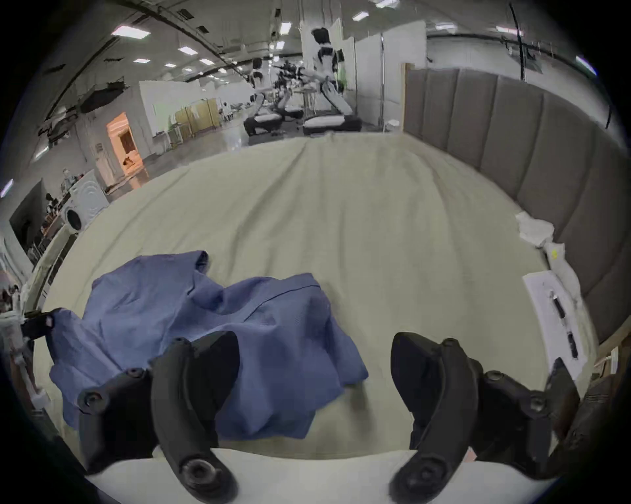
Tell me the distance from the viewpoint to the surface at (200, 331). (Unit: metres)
0.144 m
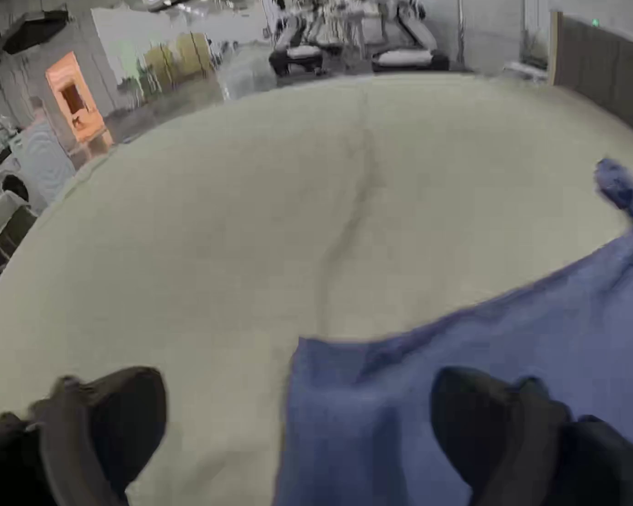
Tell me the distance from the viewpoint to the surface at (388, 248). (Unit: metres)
0.208 m
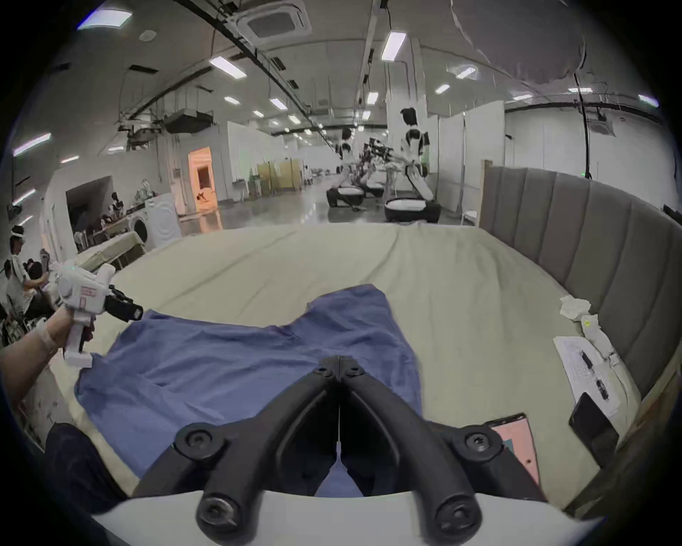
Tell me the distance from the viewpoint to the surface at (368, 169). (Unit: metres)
4.448 m
